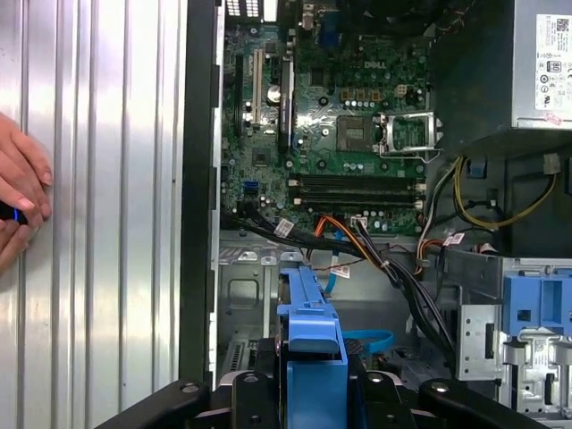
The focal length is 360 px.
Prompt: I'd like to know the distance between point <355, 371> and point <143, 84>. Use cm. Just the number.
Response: 42.0

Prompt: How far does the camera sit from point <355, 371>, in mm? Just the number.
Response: 128

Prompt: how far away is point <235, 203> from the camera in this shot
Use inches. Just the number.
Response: 16.2

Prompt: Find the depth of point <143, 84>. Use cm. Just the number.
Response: 42.8

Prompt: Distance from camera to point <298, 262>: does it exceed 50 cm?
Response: No.

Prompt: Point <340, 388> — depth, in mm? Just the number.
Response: 123

